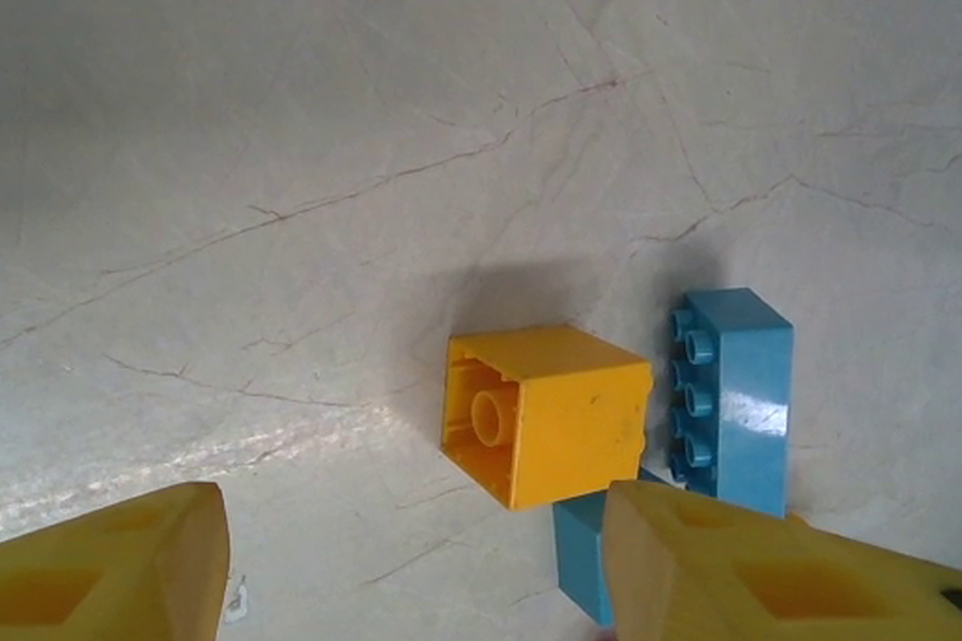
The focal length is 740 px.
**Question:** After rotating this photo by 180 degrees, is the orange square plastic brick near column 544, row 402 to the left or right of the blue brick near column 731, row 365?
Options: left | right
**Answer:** right

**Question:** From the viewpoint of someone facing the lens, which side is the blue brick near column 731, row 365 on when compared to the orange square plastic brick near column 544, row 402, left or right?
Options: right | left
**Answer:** left

